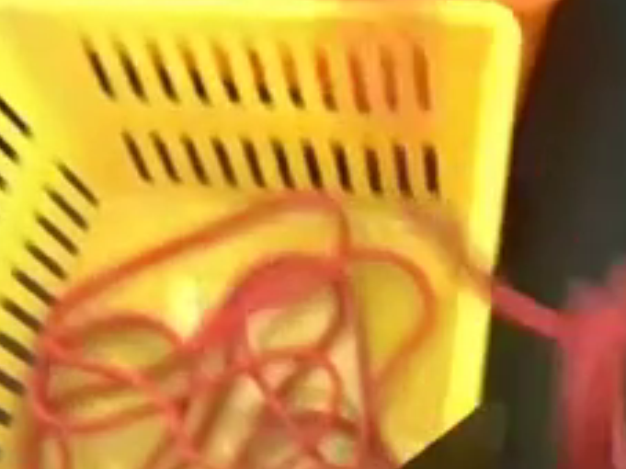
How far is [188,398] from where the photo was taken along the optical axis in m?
0.20

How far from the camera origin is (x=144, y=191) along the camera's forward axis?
233mm

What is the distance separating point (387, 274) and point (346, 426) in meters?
0.04

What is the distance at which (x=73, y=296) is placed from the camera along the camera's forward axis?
21.7 cm

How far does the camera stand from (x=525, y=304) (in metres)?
0.20

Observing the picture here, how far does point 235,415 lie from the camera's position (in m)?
0.20

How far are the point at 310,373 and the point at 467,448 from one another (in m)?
0.11

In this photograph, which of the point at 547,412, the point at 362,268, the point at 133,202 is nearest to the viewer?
the point at 547,412

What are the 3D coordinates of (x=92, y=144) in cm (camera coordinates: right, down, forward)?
(-4.9, -2.0, 22.6)

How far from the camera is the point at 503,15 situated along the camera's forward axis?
0.17 meters

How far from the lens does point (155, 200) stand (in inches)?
9.15

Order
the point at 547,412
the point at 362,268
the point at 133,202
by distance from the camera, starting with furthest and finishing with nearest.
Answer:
the point at 133,202 > the point at 362,268 > the point at 547,412

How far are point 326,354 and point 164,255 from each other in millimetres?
47

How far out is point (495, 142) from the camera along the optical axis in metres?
0.16

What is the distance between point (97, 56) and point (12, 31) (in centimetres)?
1.6

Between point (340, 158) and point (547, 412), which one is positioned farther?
point (340, 158)

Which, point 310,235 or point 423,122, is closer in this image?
point 423,122

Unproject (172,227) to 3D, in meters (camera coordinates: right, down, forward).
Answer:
(-0.032, -0.001, 0.227)

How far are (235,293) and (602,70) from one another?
11.3 centimetres

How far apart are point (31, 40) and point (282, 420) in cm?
9.4

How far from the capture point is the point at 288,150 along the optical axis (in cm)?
21.4

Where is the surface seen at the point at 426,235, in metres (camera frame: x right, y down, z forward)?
(0.027, 0.000, 0.210)

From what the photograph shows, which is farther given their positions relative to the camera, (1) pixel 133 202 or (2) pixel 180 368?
(1) pixel 133 202
